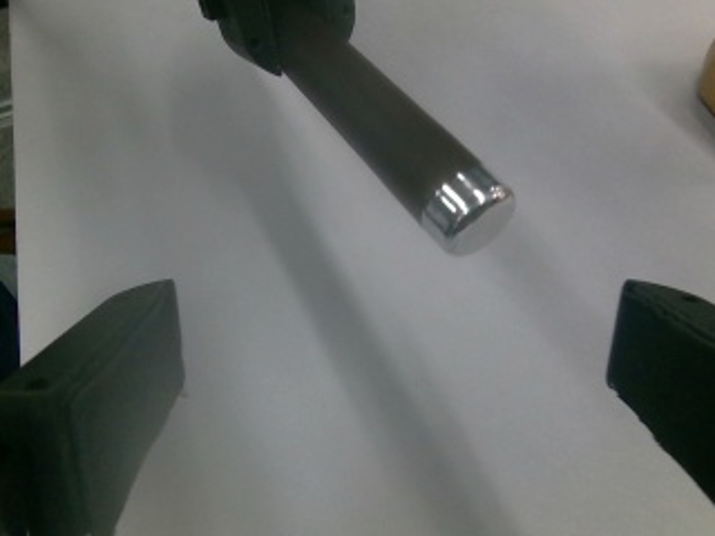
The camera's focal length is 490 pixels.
1. Would you say the shiny metal cap is wider than 4.3 centimeters?
No
2. What's the distance from my viewpoint to the shiny metal cap (cm)? Answer in a sentence.
Measured from the camera, the shiny metal cap is 9.7 centimeters away.
